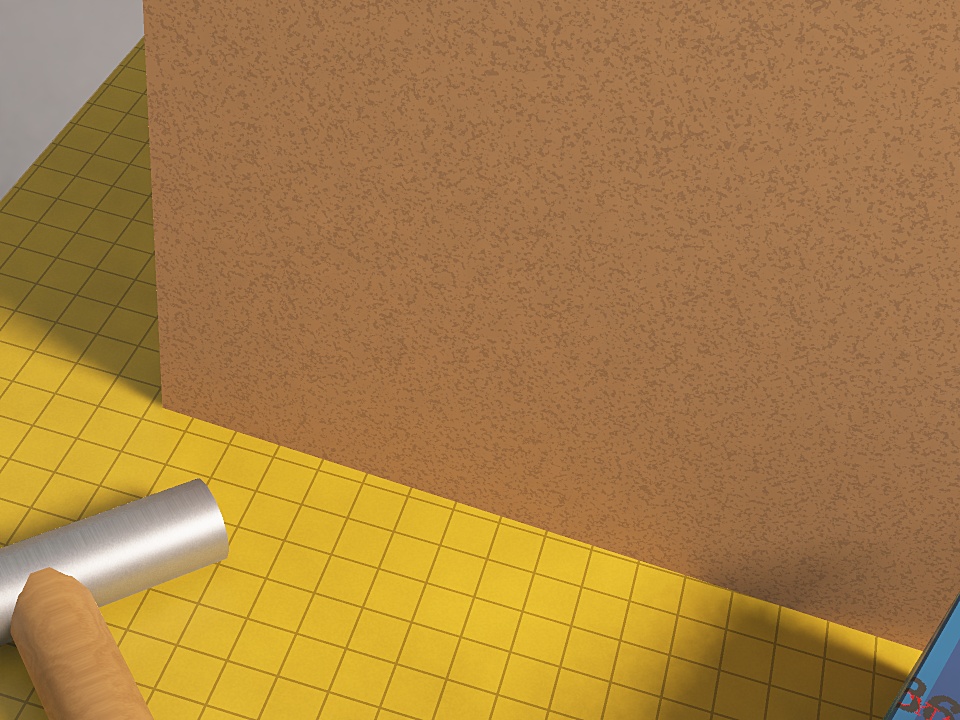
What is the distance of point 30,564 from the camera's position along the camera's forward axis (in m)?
0.403

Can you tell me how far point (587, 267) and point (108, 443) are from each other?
0.183 m

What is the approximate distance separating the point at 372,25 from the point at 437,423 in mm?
140

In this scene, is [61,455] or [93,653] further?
[61,455]

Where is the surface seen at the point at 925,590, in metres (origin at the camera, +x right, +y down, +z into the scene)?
(0.138, 0.071, 0.435)

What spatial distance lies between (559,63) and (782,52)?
0.181ft

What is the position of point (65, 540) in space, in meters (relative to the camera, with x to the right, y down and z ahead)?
(-0.121, 0.053, 0.411)

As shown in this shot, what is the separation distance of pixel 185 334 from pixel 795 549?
0.207 meters

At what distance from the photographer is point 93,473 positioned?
463 mm

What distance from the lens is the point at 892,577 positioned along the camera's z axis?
436mm

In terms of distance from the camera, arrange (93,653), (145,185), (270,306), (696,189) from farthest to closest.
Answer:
(145,185)
(270,306)
(93,653)
(696,189)

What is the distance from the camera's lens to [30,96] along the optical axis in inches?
68.30

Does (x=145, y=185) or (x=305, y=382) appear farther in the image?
(x=145, y=185)

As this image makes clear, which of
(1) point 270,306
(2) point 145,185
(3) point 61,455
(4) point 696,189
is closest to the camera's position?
(4) point 696,189

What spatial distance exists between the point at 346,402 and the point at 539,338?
0.077 m

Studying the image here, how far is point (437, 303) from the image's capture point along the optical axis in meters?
0.417

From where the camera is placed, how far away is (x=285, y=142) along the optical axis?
0.393 meters

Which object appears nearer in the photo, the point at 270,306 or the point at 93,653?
the point at 93,653

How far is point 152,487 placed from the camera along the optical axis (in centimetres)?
46.2

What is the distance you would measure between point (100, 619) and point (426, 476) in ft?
0.390

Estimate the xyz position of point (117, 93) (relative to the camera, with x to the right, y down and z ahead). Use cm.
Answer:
(-15.8, -11.6, 61.3)

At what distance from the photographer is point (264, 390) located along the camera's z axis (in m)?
0.465

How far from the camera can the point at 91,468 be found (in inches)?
18.28
